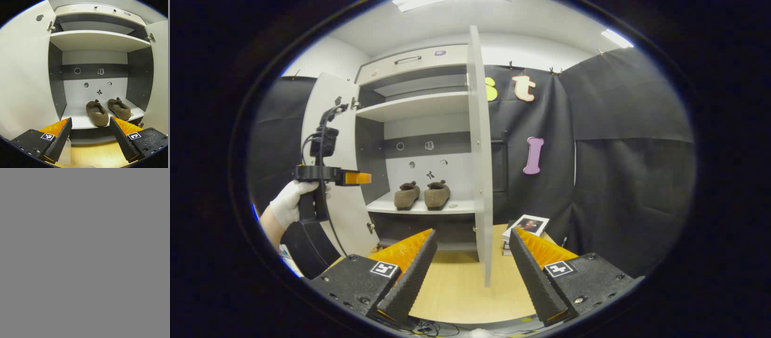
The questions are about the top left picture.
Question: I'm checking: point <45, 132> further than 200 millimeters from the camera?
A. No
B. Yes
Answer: A

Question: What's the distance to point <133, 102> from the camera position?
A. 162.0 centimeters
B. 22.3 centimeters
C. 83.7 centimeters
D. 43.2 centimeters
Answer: D

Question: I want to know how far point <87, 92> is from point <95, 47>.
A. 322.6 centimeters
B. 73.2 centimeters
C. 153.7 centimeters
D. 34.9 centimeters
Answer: D

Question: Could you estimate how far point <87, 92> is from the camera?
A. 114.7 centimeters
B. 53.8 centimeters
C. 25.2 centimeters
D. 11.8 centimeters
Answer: B

